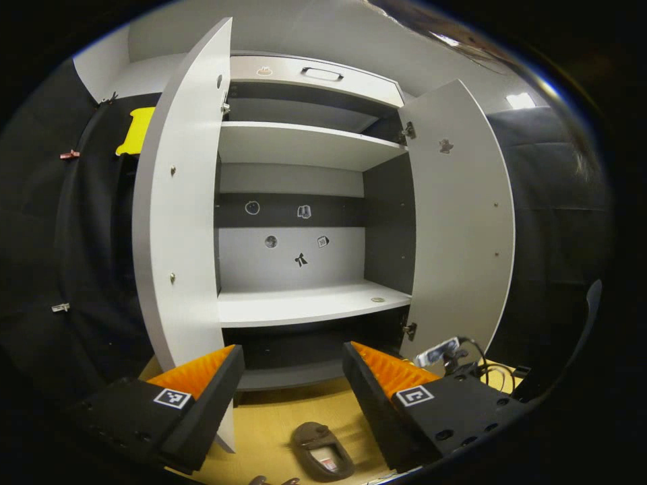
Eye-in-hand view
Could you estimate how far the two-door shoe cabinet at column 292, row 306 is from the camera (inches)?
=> 18.9 in
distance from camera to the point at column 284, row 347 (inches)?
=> 22.5 in
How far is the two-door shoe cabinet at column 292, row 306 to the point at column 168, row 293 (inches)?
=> 14.4 in
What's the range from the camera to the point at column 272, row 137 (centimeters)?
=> 46.4 cm
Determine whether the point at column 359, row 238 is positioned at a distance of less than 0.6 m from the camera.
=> no
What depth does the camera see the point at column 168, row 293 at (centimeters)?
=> 14.0 cm
